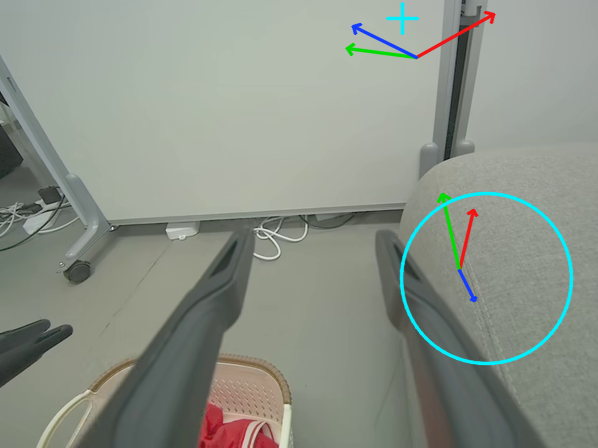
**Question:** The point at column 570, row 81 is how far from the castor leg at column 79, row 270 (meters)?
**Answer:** The direct distance between the castor leg at column 79, row 270 and the point at column 570, row 81 works out to 1.238 metres.

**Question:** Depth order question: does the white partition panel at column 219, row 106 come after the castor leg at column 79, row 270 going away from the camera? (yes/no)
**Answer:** No

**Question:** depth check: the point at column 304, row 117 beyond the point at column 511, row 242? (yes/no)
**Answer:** Yes

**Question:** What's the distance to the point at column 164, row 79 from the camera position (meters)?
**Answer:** The distance from the camera to the point at column 164, row 79 comes out to 0.666 metres.

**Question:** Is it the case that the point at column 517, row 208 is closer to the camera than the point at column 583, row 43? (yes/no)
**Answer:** Yes

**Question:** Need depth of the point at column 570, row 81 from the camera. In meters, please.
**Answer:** In camera coordinates, the point at column 570, row 81 has a depth of 0.545 metres.

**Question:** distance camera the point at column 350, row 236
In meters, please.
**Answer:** The point at column 350, row 236 appears at a camera distance of 0.829 metres.

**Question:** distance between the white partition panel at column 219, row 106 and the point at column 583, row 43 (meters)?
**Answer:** The actual distance between the white partition panel at column 219, row 106 and the point at column 583, row 43 is close to 0.731 metres.

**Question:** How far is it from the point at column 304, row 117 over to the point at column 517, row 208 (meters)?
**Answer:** The point at column 304, row 117 and the point at column 517, row 208 sit about 0.501 metres from each other.

